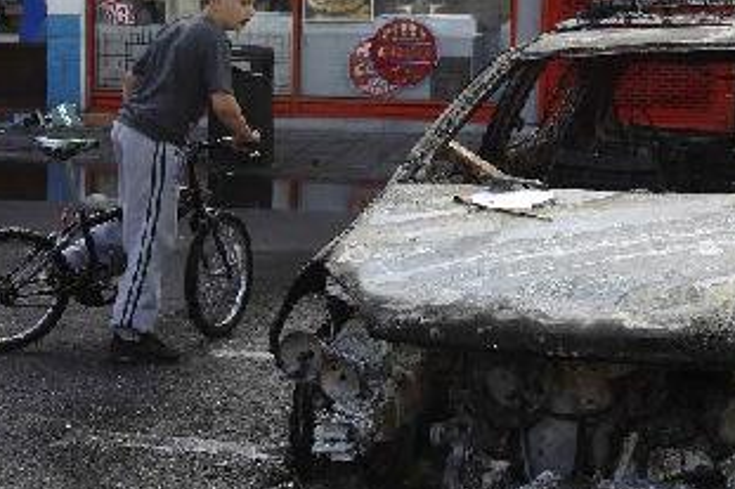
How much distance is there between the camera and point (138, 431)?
634 cm

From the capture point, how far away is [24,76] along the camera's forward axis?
65.2ft

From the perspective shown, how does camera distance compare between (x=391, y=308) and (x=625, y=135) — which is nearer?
(x=391, y=308)

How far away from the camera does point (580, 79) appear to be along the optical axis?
691 centimetres

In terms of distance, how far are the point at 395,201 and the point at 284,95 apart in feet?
44.6

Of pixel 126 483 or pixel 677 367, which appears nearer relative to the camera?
pixel 677 367

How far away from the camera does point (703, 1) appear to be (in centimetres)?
664

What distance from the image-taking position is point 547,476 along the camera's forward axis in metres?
4.41

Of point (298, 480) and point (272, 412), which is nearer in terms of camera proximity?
point (298, 480)

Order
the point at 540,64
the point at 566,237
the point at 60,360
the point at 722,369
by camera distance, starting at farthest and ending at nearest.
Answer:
the point at 60,360 → the point at 540,64 → the point at 566,237 → the point at 722,369

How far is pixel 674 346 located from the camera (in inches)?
165

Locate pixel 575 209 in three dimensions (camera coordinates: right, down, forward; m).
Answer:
(0.69, -0.12, 5.37)

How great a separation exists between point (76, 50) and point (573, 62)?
1387 centimetres

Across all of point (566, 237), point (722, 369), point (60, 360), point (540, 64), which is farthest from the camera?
point (60, 360)

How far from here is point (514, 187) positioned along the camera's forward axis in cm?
573

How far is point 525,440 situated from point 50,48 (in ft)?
52.1

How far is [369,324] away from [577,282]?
0.60m

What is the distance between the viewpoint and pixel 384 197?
5.74m

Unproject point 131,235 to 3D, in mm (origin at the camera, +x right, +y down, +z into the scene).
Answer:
(-1086, -43, 7455)

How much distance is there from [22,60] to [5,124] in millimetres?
846

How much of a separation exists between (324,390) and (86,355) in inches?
121

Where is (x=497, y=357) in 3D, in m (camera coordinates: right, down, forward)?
(0.36, 0.32, 4.52)

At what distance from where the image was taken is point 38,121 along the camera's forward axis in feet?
63.6
